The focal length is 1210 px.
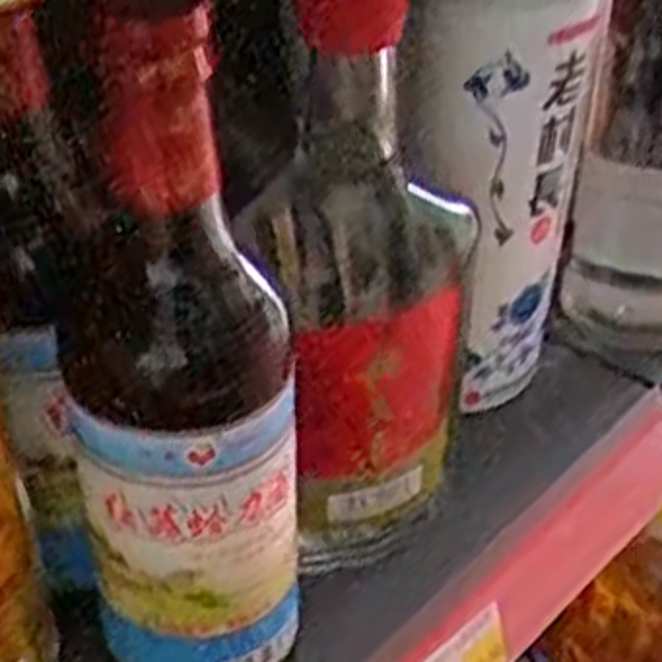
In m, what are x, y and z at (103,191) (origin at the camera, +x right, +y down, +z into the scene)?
(-0.059, -0.036, 0.313)

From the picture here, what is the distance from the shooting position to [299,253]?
40.9cm

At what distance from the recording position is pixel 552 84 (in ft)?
1.447

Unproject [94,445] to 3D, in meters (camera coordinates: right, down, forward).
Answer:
(-0.066, 0.032, 0.337)

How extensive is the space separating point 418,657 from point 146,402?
17.6 centimetres

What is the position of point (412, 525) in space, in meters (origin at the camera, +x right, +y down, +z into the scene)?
(0.030, 0.073, 0.451)

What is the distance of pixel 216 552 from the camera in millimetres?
350

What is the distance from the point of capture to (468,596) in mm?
469

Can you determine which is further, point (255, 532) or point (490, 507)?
point (490, 507)

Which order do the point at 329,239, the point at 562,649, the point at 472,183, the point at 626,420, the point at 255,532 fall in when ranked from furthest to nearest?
the point at 562,649, the point at 626,420, the point at 472,183, the point at 329,239, the point at 255,532

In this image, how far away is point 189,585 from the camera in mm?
356

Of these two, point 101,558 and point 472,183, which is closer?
point 101,558

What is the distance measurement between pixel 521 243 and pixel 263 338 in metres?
0.178

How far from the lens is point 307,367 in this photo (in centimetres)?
42.4

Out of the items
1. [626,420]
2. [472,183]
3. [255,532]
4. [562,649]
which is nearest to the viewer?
[255,532]

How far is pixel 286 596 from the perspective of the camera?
0.394 meters

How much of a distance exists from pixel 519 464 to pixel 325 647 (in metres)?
0.137

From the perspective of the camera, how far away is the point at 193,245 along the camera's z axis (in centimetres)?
31.8

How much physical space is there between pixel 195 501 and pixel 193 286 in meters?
0.062

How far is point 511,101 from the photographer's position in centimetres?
44.1

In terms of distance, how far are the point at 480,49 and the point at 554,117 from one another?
0.041 metres

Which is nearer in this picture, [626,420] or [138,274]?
[138,274]
